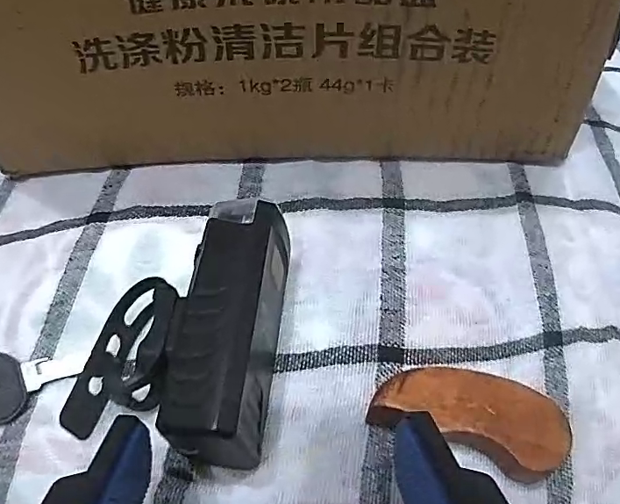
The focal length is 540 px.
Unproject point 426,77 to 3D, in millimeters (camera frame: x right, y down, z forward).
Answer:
(39, -57, 168)

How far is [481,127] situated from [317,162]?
0.204 feet

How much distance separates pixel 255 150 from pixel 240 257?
66 mm

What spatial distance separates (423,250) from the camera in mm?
176

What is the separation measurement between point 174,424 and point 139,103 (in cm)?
11.1

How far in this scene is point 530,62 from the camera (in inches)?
6.38

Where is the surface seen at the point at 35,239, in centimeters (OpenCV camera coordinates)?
(-9.9, -0.6, 17.9)

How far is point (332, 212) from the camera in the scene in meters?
0.186

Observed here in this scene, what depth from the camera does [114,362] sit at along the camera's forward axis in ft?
0.466

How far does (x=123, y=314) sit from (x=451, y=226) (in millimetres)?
111

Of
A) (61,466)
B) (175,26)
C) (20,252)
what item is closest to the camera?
(61,466)

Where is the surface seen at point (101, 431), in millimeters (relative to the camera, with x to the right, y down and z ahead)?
(-57, 49, 136)

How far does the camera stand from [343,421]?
140 millimetres

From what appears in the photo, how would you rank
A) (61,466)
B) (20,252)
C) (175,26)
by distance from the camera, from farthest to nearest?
(20,252) → (175,26) → (61,466)

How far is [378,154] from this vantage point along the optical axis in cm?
19.7

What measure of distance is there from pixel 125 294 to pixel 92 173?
0.073 m

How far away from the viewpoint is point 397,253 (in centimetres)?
17.5

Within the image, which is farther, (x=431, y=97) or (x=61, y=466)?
(x=431, y=97)

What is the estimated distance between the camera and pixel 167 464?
13.1 cm

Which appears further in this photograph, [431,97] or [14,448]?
[431,97]

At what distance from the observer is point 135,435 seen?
0.105 meters

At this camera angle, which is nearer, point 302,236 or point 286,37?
point 286,37

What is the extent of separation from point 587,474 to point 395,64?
0.135 m
